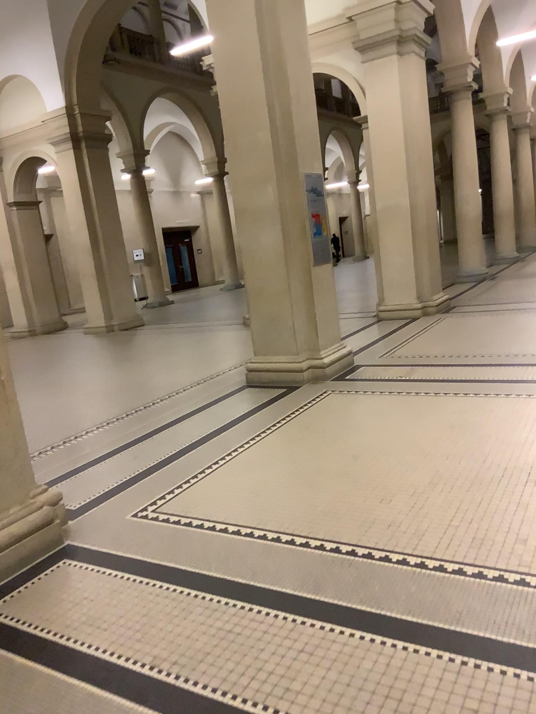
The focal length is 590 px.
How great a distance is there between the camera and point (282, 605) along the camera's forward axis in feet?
7.76

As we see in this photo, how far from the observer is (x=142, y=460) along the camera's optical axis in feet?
13.9

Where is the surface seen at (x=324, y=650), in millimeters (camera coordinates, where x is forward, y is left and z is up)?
(2082, -201, -1059)

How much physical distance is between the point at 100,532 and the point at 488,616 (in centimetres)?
201

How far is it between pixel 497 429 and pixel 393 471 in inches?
35.8

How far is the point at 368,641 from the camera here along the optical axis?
209 centimetres

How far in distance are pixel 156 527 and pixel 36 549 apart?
2.00 ft

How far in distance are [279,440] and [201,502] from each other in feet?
3.39

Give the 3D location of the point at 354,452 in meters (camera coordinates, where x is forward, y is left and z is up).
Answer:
(3.93, -0.58, -0.68)

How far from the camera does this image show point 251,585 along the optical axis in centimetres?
253

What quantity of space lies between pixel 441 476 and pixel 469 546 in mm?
788

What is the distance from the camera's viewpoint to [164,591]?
2584 millimetres

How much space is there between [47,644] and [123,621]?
0.29m

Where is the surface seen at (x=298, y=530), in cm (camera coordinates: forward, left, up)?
(296, -16, -90)

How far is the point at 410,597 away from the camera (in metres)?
2.31

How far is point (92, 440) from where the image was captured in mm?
4809

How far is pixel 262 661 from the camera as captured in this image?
6.78 ft

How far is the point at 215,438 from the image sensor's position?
4.56 m
